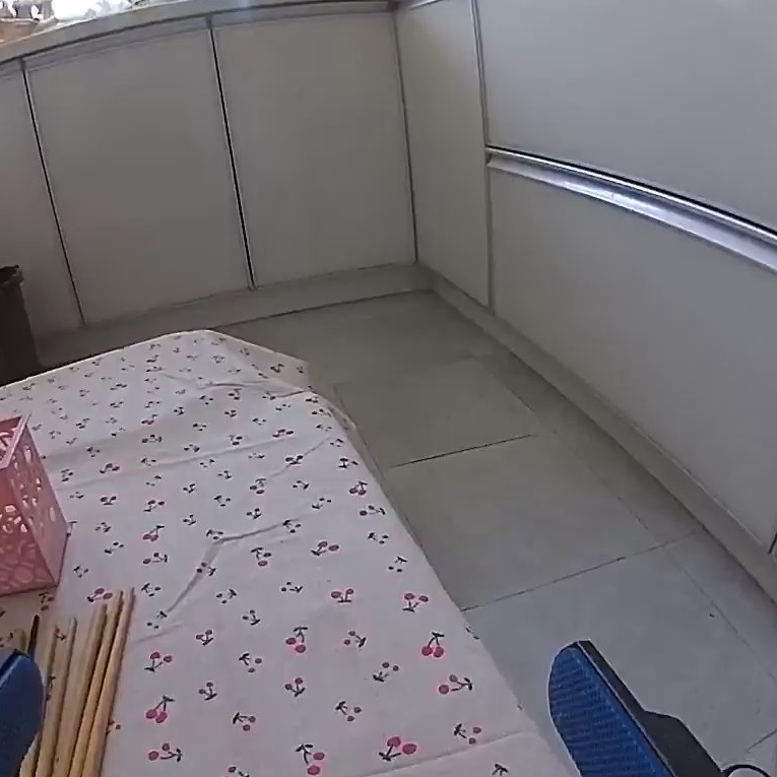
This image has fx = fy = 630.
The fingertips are 167 mm off the table.
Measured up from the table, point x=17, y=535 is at 47 mm.
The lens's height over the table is 272 mm.
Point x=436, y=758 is 0 mm above the table.
